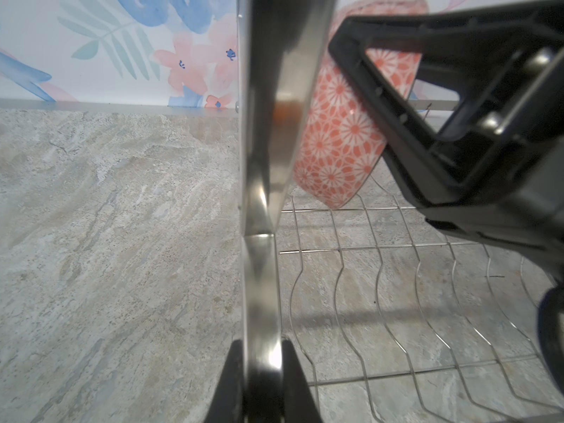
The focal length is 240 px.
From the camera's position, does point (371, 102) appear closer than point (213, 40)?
Yes

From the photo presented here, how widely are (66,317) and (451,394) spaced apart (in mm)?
329

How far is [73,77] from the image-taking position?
1.011 feet

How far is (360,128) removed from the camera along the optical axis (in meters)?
0.112

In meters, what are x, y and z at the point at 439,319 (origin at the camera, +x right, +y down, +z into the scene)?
(0.151, 0.097, 0.236)

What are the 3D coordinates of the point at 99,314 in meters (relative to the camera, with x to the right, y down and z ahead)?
(-0.156, 0.082, 0.192)

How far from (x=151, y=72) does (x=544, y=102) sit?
38.1 cm

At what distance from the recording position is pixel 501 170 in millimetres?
78

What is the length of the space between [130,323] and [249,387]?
0.179m

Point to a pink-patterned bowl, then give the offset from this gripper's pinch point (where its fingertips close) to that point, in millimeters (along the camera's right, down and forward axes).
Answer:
(337, 139), offset (33, -85, 24)

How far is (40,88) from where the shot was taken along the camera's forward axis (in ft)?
1.030

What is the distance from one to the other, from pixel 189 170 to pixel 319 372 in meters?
0.238

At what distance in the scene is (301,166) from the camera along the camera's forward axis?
5.09 inches

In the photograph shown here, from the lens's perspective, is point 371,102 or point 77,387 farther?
point 77,387

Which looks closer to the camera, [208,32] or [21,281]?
[21,281]

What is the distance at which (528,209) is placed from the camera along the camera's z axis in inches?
2.53

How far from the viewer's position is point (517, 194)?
0.214 feet

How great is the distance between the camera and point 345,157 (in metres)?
0.119
